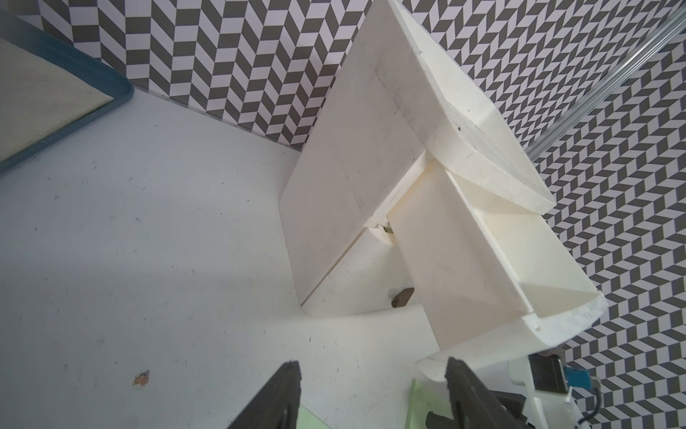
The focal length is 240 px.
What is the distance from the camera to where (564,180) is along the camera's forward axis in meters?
0.712

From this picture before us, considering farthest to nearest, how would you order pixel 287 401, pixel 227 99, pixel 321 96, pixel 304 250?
pixel 321 96 > pixel 227 99 > pixel 304 250 > pixel 287 401

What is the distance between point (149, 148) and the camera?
0.314m

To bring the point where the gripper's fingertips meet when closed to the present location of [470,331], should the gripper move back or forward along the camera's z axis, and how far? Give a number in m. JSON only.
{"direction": "forward", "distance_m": 0.053}

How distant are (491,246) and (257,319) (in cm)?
24.2

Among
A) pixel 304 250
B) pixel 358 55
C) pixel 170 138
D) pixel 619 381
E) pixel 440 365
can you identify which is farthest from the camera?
pixel 619 381

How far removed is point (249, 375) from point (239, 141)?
34.4 cm

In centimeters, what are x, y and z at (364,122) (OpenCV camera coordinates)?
(0.6, -8.8, 22.0)

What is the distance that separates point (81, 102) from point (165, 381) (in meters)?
0.317

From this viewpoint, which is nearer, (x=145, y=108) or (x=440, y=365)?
(x=440, y=365)

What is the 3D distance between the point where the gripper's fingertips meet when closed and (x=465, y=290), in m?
0.089

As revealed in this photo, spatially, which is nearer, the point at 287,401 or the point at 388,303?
the point at 287,401

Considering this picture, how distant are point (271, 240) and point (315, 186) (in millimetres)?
106

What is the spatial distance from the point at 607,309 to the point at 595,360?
0.128m

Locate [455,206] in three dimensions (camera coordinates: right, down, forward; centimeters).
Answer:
(6.4, -1.2, 16.1)

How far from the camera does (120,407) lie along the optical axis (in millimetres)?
177

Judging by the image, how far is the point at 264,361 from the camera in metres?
0.246

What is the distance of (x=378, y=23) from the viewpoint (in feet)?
0.710

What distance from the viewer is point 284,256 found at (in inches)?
13.05

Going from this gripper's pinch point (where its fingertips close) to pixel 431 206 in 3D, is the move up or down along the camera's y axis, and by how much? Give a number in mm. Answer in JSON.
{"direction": "up", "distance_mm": 63}

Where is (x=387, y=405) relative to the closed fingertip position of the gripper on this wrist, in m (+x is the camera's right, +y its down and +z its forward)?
(0.034, 0.156, 0.200)

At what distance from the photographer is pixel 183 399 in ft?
0.649

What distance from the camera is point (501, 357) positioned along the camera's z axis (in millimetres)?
143

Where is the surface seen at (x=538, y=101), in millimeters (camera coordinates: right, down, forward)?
(498, -324, 667)

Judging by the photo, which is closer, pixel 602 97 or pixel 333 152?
pixel 333 152

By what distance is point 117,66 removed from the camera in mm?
356

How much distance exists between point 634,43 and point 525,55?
33.4 centimetres
